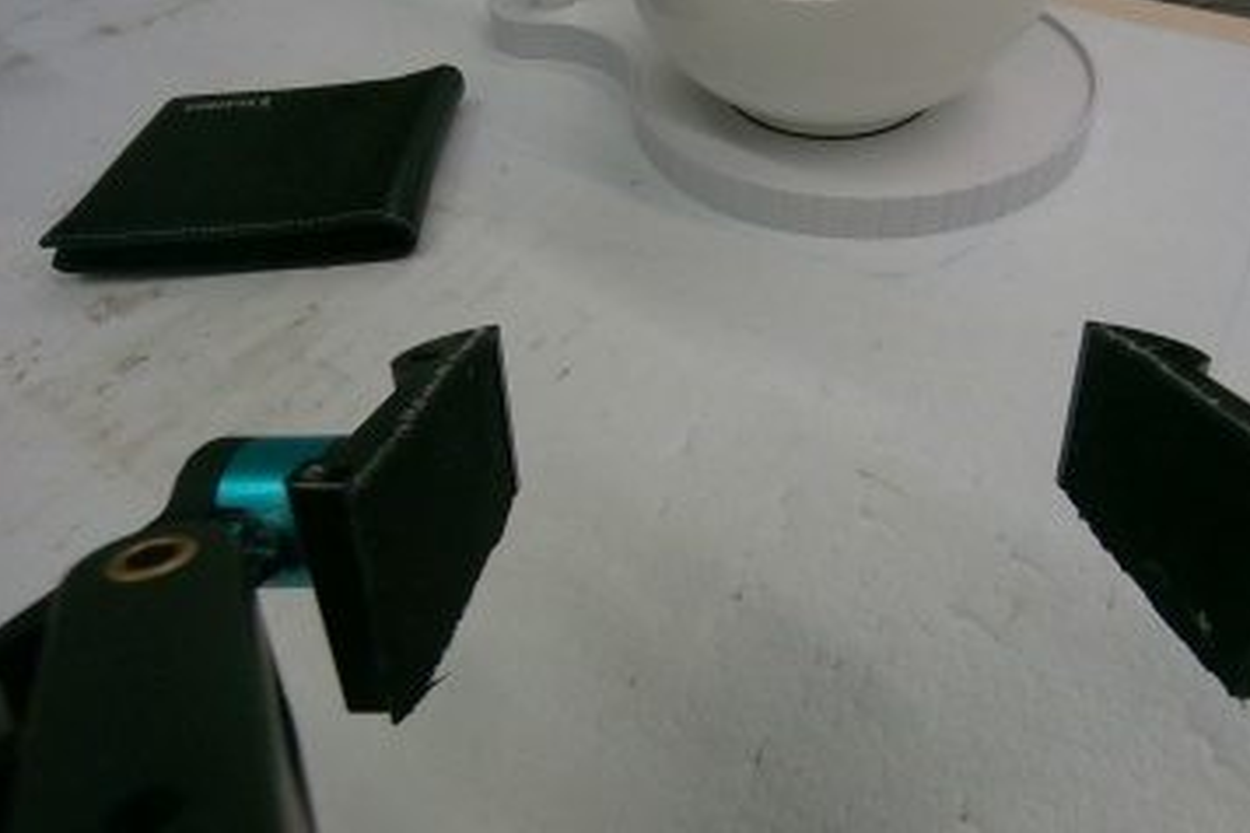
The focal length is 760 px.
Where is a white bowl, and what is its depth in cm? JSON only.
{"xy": [838, 54], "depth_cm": 20.0}
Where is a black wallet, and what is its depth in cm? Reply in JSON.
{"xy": [257, 162], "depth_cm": 25.2}
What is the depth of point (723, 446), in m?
0.189
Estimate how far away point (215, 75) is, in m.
0.327
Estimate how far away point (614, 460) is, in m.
0.188
